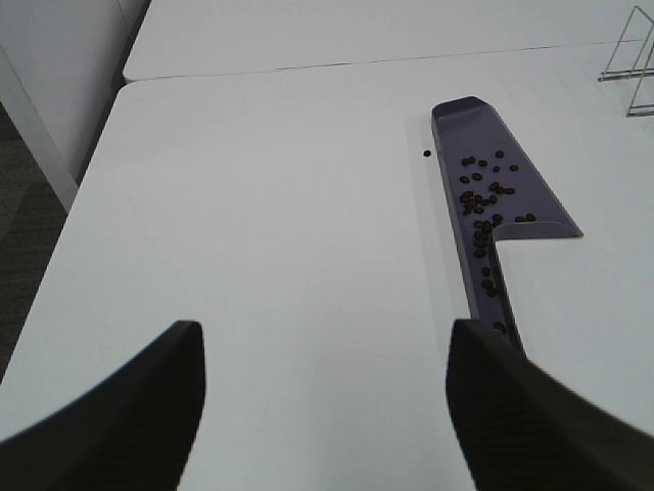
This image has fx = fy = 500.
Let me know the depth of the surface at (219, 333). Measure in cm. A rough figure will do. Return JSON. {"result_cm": 43}
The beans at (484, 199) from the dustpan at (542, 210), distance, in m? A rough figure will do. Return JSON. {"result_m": 0.05}
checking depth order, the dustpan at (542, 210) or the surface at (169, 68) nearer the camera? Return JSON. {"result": "dustpan at (542, 210)"}
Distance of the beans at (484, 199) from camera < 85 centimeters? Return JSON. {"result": true}
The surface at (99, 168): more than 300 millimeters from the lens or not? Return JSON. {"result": true}
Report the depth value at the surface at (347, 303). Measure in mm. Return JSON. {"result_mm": 439}
